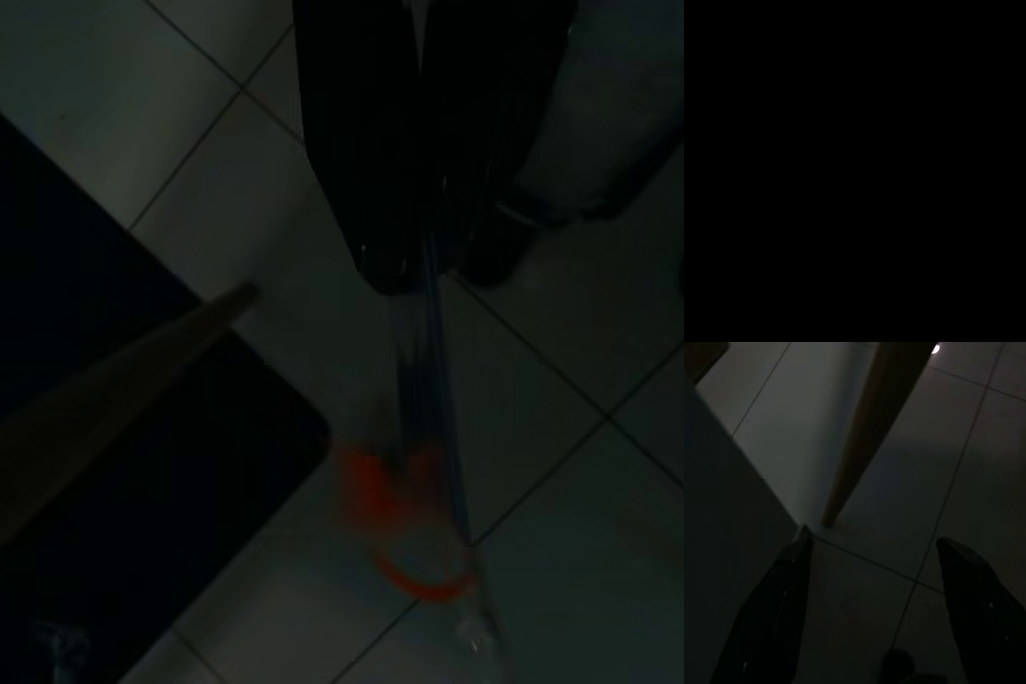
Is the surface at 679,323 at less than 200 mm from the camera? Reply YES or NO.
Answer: NO
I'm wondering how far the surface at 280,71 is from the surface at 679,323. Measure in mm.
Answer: They're about 520 mm apart.
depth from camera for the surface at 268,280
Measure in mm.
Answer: Maybe 681 mm.
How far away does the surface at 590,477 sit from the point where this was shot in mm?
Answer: The surface at 590,477 sits about 626 mm away.
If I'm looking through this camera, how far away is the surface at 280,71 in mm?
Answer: The surface at 280,71 sits about 656 mm away.
